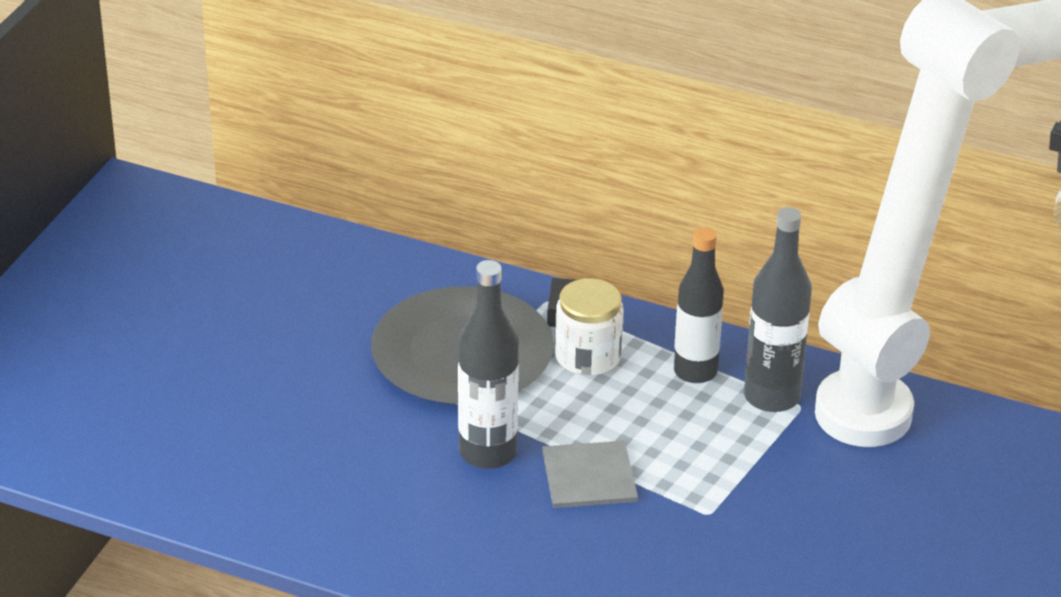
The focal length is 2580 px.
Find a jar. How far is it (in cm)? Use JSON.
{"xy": [589, 327], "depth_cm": 342.1}
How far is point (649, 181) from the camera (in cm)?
390.7
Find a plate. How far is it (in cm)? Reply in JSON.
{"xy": [431, 341], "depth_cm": 352.4}
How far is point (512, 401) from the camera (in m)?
3.28
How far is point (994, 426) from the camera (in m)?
3.41
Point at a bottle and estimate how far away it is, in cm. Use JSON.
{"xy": [700, 313], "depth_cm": 339.2}
